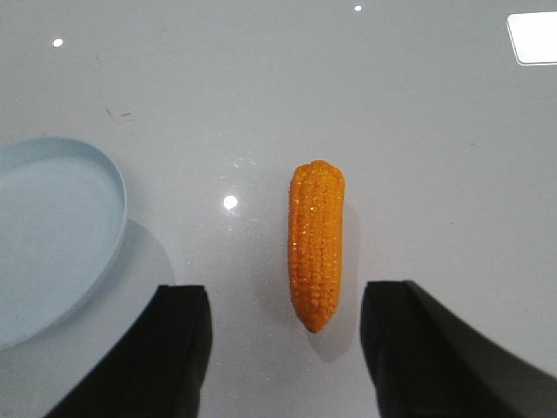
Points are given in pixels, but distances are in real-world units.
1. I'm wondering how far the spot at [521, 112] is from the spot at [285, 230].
24.7 cm.
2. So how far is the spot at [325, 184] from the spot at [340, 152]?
7.4 cm.
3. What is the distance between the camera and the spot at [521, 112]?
40.2 cm.
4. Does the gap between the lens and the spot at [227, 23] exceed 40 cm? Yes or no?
Yes.
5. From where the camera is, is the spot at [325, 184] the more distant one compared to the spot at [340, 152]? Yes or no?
No.
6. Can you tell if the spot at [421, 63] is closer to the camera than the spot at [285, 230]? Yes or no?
No.
